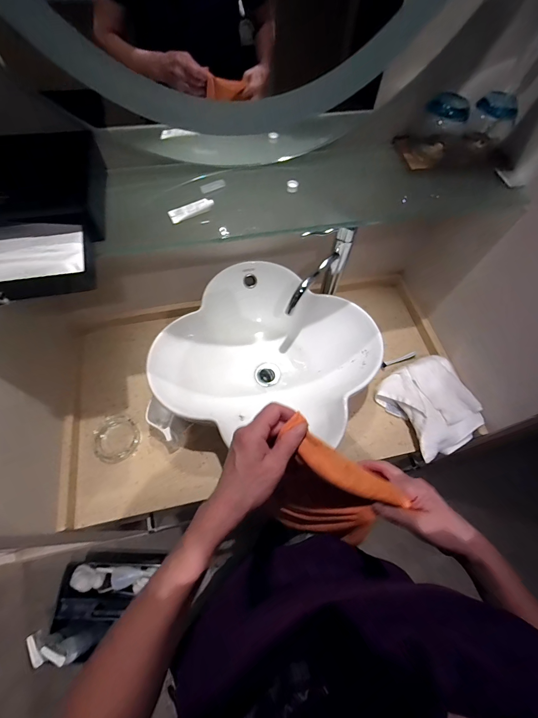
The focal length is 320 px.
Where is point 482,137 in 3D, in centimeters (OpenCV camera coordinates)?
(42.2, -43.7, 62.6)

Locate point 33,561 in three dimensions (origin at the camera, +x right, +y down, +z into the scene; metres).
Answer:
(-0.892, 0.767, 1.204)

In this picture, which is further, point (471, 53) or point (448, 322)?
point (448, 322)

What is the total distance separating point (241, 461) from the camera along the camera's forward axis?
34.3cm

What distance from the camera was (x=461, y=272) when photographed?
77.9cm

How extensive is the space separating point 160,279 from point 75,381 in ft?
1.08

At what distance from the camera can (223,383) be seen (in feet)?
2.55

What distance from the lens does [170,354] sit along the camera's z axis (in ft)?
2.33

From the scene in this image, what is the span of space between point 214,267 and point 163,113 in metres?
0.37

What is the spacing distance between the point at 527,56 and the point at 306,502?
35.18 inches

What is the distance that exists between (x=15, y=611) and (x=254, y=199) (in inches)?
75.37

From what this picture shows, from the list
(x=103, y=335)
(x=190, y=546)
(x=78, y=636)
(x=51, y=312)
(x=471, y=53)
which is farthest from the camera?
(x=78, y=636)

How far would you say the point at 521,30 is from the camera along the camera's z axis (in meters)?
0.52

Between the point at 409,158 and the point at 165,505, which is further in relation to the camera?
the point at 165,505

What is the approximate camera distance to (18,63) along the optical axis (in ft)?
1.31

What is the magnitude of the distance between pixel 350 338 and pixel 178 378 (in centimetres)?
41.0

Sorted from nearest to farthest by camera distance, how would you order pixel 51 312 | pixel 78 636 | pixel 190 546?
pixel 190 546 → pixel 51 312 → pixel 78 636

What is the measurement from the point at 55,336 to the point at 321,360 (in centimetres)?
64.0

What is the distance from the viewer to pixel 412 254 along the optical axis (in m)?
0.88

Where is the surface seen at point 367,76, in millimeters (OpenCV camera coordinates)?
(162, -463, 520)

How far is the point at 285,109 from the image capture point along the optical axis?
57.8cm

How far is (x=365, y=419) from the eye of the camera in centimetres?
82.3

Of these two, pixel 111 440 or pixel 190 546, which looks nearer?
pixel 190 546
